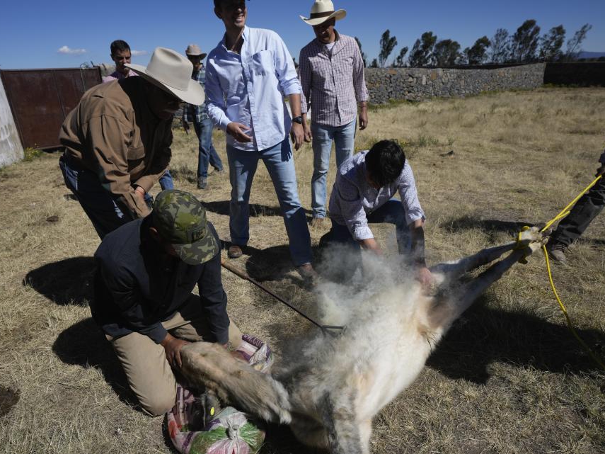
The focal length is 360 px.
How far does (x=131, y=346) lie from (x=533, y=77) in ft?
96.7

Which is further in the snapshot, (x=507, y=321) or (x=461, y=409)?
(x=507, y=321)

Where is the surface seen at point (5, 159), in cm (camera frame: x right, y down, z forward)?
(-671, -153, 789)

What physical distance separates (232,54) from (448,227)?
3.16 metres

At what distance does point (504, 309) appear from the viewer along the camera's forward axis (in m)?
2.94

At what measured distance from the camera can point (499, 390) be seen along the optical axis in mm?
2297

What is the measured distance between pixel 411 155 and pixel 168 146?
19.9 ft

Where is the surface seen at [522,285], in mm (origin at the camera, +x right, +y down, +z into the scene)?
(1965, 525, 3223)

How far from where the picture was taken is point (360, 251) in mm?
3123

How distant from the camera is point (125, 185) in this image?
240 cm

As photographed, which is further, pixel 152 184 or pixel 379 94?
pixel 379 94

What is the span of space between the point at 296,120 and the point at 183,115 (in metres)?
3.69

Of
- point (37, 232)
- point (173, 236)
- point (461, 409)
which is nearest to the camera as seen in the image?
point (173, 236)

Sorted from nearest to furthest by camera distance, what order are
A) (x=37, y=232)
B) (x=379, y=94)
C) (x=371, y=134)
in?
(x=37, y=232), (x=371, y=134), (x=379, y=94)

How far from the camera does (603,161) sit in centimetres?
338

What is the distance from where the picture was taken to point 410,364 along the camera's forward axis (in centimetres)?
213

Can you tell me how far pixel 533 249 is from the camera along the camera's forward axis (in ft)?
8.05

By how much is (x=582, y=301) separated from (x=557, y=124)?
30.8 ft

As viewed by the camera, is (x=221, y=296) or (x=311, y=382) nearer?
(x=311, y=382)

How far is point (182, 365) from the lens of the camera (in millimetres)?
2236

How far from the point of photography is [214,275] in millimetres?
2258

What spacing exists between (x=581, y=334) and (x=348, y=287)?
1757 mm

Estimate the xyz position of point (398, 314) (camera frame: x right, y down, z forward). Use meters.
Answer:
(0.61, 0.56, 2.29)
